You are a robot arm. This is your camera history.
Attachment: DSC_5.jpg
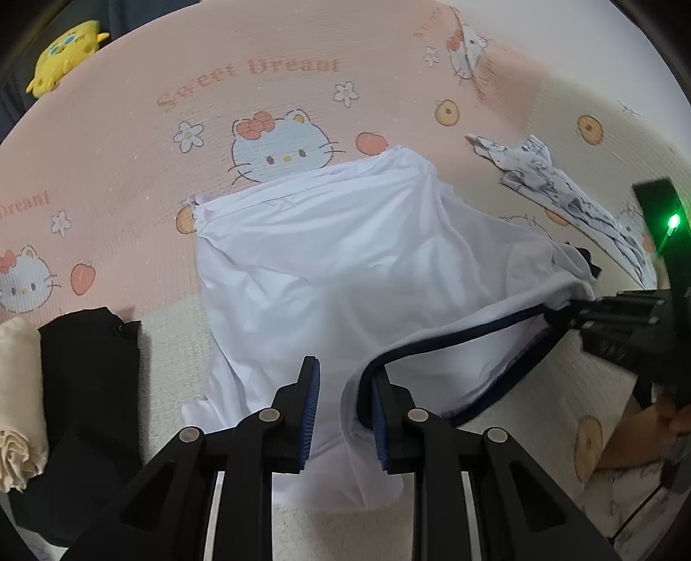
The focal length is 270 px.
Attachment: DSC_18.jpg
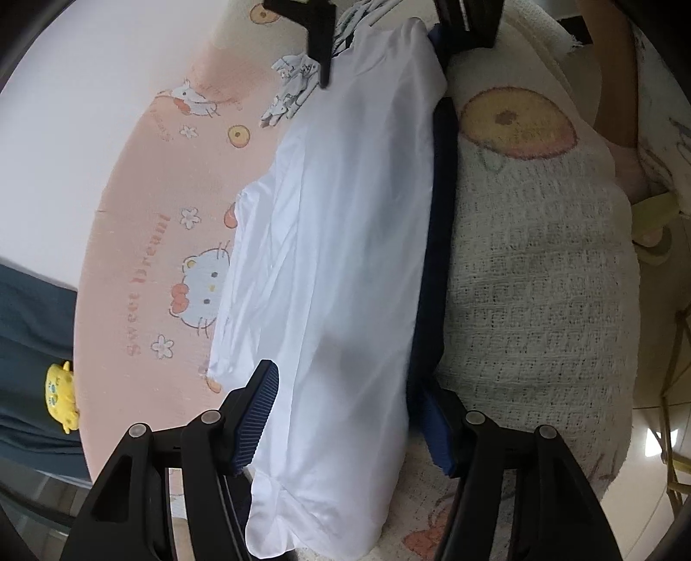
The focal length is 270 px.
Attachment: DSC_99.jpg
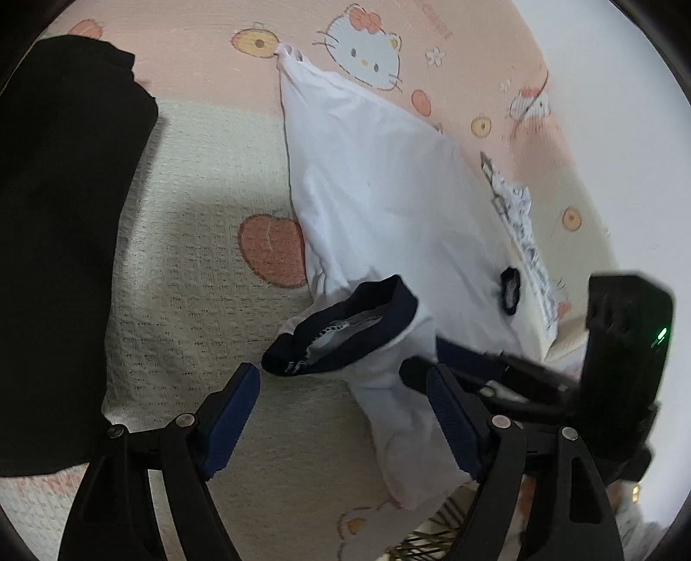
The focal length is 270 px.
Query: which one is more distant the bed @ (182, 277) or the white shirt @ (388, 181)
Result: Of the two, the bed @ (182, 277) and the white shirt @ (388, 181), the farther is the white shirt.
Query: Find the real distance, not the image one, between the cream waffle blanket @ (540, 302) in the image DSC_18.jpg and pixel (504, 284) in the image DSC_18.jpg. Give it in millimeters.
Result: Going straight from the cream waffle blanket @ (540, 302) in the image DSC_18.jpg to pixel (504, 284) in the image DSC_18.jpg covers 17 mm.
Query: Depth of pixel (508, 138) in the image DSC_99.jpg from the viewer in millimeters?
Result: Along the camera's viewing axis, pixel (508, 138) in the image DSC_99.jpg is 510 mm out.
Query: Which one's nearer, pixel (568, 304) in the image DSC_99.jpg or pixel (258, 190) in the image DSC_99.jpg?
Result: For pixel (568, 304) in the image DSC_99.jpg versus pixel (258, 190) in the image DSC_99.jpg, closer to the camera is pixel (258, 190) in the image DSC_99.jpg.
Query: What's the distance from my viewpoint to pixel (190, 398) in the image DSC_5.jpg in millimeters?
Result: The depth at pixel (190, 398) in the image DSC_5.jpg is 201 mm.
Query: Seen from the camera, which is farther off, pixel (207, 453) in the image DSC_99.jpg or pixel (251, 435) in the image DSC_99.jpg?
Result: Of pixel (207, 453) in the image DSC_99.jpg and pixel (251, 435) in the image DSC_99.jpg, the one sitting further away is pixel (251, 435) in the image DSC_99.jpg.
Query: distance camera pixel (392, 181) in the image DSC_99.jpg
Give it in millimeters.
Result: The distance from the camera to pixel (392, 181) in the image DSC_99.jpg comes out to 252 mm.
